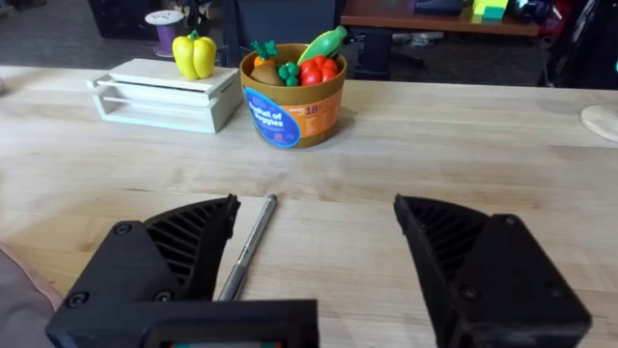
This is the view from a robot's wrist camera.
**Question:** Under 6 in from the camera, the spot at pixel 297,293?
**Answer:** no

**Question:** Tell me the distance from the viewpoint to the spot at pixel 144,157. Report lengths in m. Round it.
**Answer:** 0.46

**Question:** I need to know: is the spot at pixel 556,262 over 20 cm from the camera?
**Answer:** yes

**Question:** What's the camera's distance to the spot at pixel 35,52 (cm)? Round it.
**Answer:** 291

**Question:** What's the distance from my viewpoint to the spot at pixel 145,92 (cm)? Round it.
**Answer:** 52

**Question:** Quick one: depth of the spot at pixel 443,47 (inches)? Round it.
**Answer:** 112

